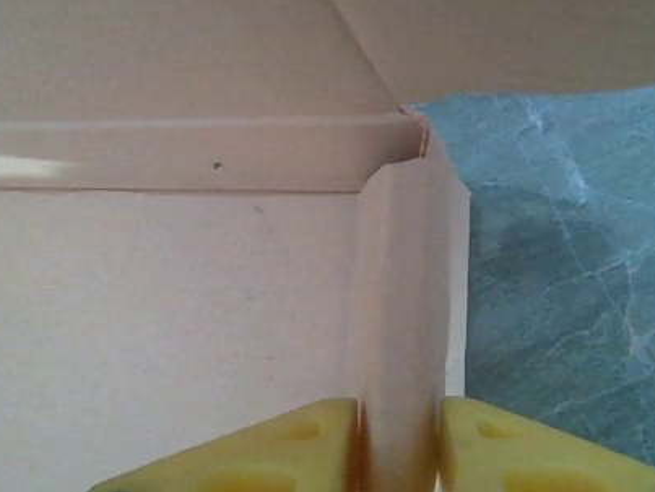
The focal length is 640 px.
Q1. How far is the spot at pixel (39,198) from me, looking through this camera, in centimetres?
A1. 15 cm

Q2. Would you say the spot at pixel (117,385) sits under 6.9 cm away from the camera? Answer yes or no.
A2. No

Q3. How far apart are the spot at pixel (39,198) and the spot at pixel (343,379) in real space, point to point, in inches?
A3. 3 in

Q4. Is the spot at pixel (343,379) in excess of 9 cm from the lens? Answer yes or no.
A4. Yes

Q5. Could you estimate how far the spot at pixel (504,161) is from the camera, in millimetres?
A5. 117 mm

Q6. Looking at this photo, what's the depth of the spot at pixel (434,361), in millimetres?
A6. 93 mm

